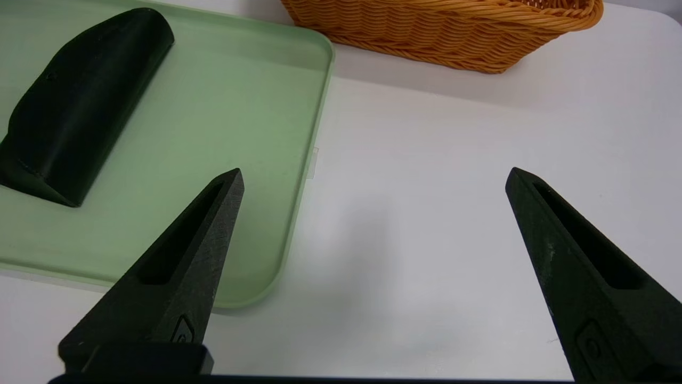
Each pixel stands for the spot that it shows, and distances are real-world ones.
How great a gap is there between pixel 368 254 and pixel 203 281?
179 millimetres

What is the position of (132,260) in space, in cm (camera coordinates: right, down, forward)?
(-14.5, 4.5, 23.7)

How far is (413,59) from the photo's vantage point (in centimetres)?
35.5

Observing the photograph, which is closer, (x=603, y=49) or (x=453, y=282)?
(x=453, y=282)

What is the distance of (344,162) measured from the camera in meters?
0.290

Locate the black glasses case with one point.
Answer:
(80, 102)

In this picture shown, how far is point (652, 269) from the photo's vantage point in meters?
0.267

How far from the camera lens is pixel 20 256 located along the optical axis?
0.761 ft

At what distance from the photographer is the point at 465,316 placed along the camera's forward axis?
0.239 meters

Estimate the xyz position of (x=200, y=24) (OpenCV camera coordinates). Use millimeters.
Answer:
(-145, -172, 348)

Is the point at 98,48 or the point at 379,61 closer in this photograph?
the point at 98,48

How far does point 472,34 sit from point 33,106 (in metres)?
0.349

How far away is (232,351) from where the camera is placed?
0.218 metres

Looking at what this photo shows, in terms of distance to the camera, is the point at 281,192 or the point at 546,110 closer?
the point at 281,192

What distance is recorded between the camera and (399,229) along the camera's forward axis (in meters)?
0.266

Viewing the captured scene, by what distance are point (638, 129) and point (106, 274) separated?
1.558 feet

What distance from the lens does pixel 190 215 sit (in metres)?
0.095

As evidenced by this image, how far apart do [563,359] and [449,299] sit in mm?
83
